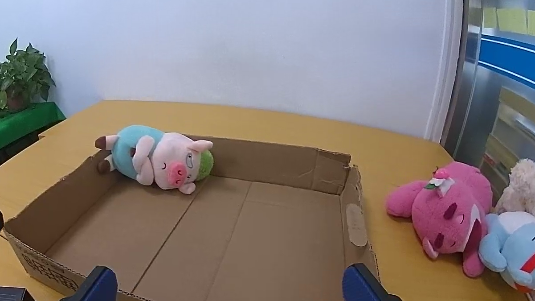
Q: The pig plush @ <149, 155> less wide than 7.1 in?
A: Yes
